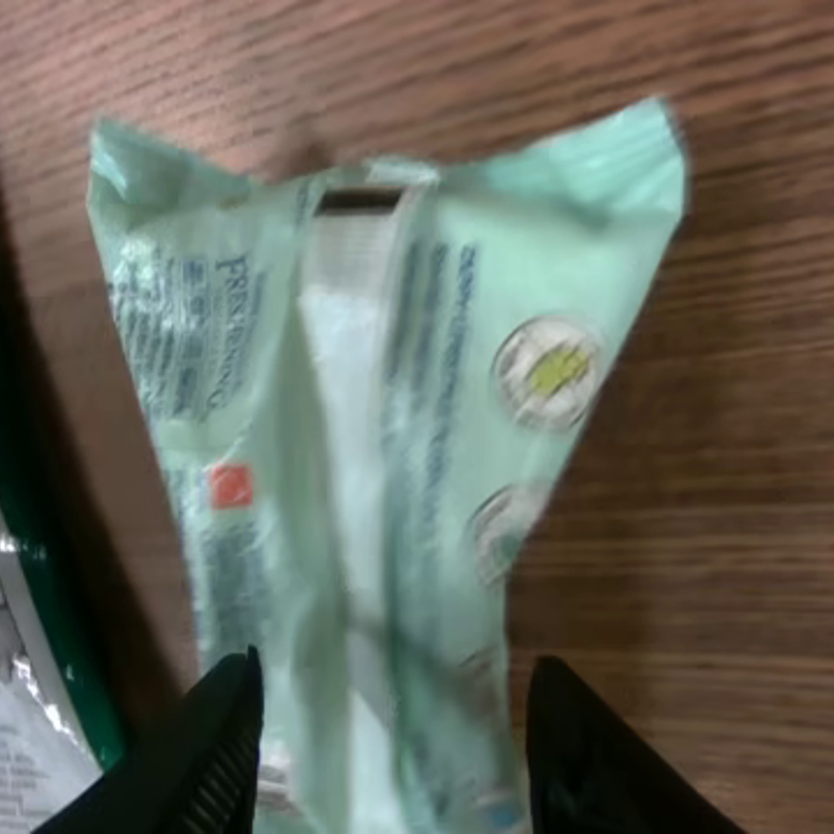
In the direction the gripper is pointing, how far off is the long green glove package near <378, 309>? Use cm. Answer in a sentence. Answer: Along the tool axis, the long green glove package near <378, 309> sits beyond the tool tip by 1.1 centimeters.
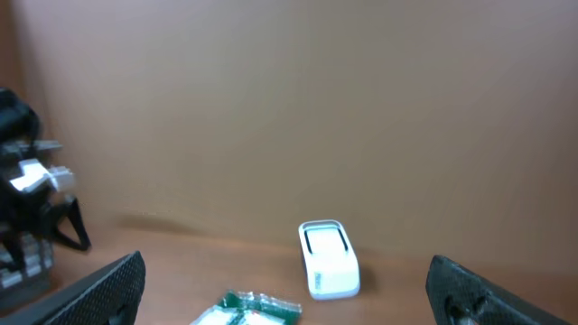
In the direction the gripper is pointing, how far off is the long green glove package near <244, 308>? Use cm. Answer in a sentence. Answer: Along the tool axis, the long green glove package near <244, 308> sits beyond the tool tip by 25.6 centimeters.
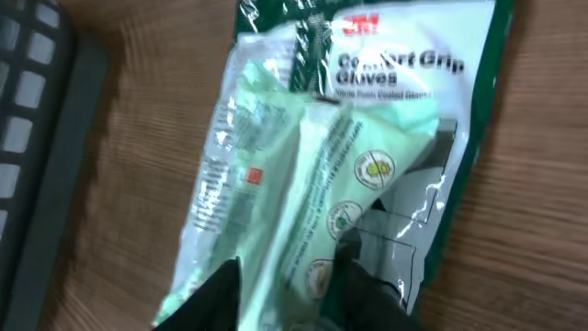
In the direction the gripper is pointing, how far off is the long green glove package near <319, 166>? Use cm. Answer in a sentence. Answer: Along the tool axis, the long green glove package near <319, 166> sits beyond the tool tip by 1.5 centimeters.
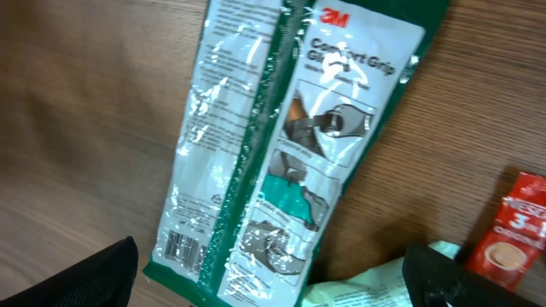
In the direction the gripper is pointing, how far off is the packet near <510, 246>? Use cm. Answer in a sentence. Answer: Along the tool axis, the packet near <510, 246> sits beyond the tool tip by 5.4 centimeters.
